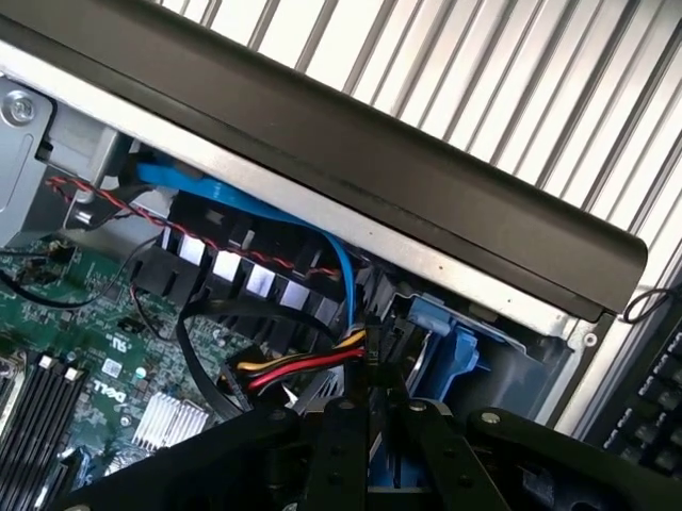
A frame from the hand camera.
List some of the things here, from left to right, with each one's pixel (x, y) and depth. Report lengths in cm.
1. green motherboard: [123, 365]; 32.0 cm
2. blue flat cable: [165, 176]; 17.0 cm
3. silver heat sink: [166, 421]; 31.7 cm
4. black flat cable: [243, 307]; 23.1 cm
5. blue plastic bracket: [426, 312]; 16.8 cm
6. black keyboard: [640, 424]; 29.8 cm

